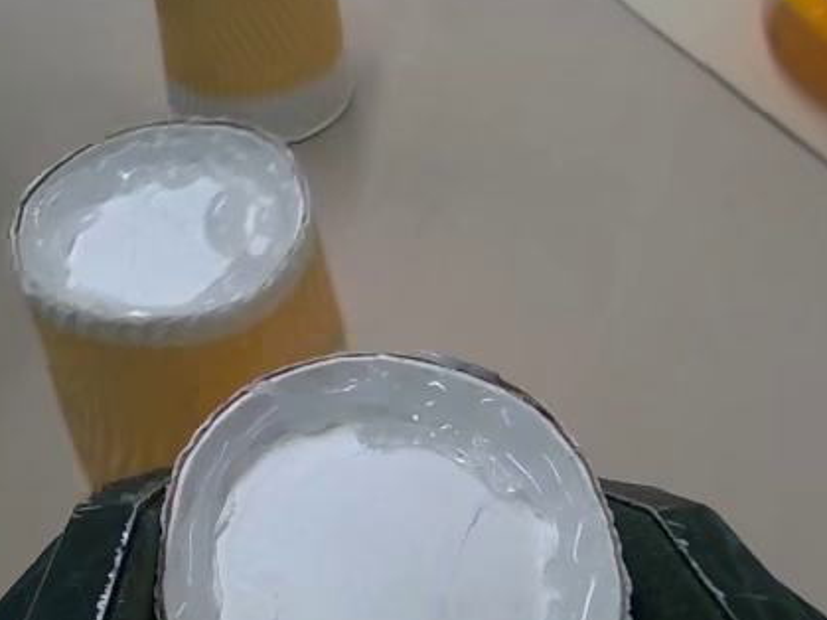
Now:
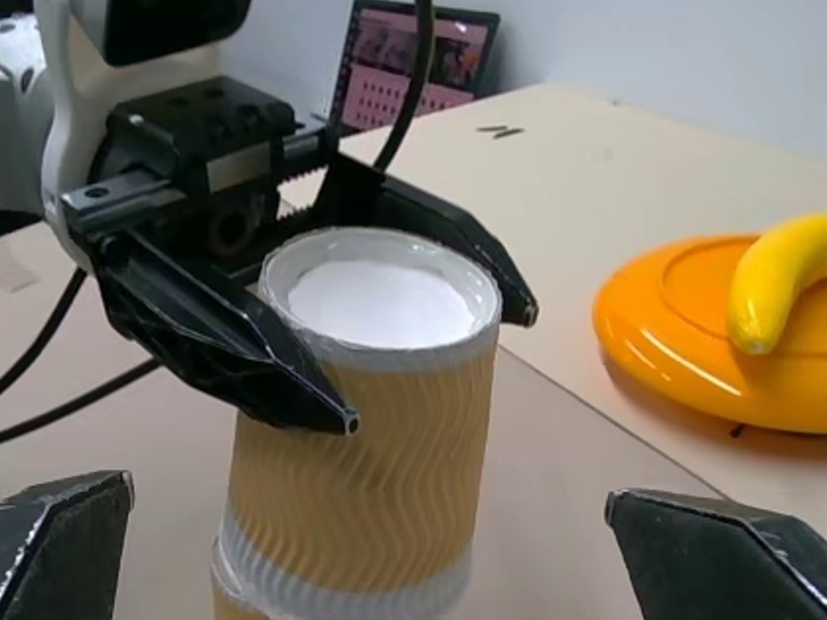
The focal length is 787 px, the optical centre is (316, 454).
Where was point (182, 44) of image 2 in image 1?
out of view
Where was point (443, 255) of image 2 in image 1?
out of view
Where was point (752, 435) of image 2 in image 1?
out of view
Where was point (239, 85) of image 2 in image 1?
out of view
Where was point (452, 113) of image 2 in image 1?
out of view
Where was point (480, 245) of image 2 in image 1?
out of view
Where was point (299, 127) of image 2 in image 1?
out of view
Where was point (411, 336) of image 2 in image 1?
out of view
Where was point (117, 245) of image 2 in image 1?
out of view
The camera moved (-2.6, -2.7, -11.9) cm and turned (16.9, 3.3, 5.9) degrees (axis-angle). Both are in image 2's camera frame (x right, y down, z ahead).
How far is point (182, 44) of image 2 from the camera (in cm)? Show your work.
Match in image 1: out of view, so can't triangulate
Depth by eye ≈ 18.2 cm
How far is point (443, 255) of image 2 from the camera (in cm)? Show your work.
Match in image 1: out of view, so can't triangulate
Depth by eye ≈ 19.2 cm
